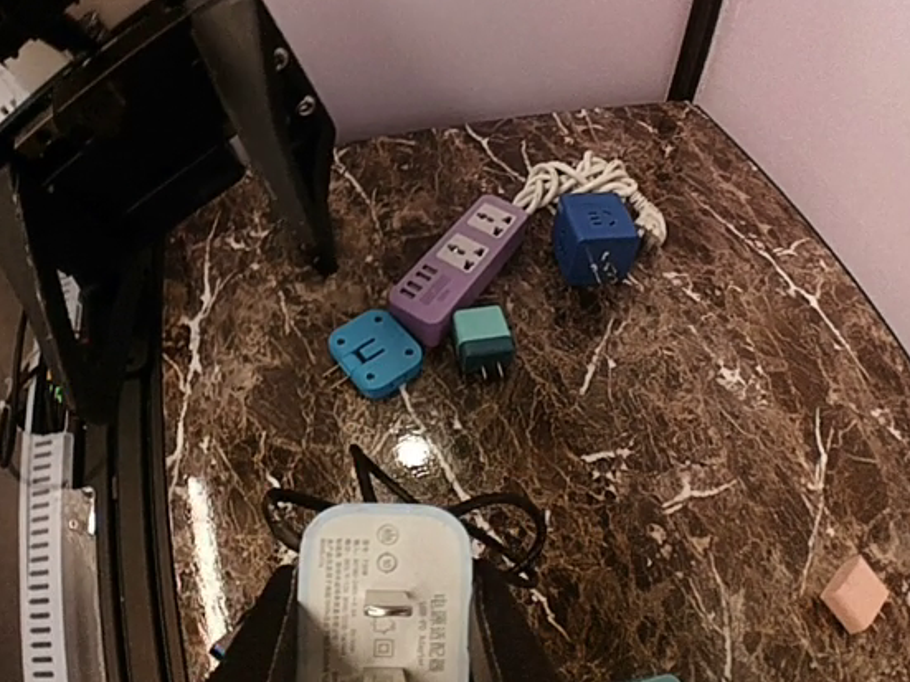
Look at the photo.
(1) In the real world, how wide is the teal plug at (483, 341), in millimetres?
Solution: Close to 43 millimetres.
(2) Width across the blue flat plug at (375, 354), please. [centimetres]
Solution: Looks like 5.7 centimetres.
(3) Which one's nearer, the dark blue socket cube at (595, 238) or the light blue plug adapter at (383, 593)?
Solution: Pretty sure it's the light blue plug adapter.
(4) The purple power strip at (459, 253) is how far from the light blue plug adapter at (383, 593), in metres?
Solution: About 0.408 metres.
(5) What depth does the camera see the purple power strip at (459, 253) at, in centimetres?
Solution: 47.3 centimetres from the camera.
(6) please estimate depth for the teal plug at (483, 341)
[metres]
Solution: Roughly 0.420 metres from the viewpoint.
